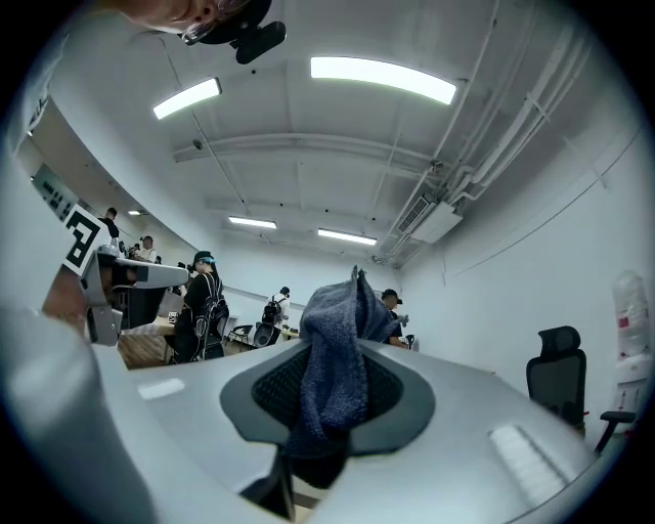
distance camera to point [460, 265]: 7 ft
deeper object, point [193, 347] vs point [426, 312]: point [426, 312]
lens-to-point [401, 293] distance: 14 ft
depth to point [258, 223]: 11 ft
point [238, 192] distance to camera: 11 ft
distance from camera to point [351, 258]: 15 ft
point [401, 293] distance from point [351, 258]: 6 ft
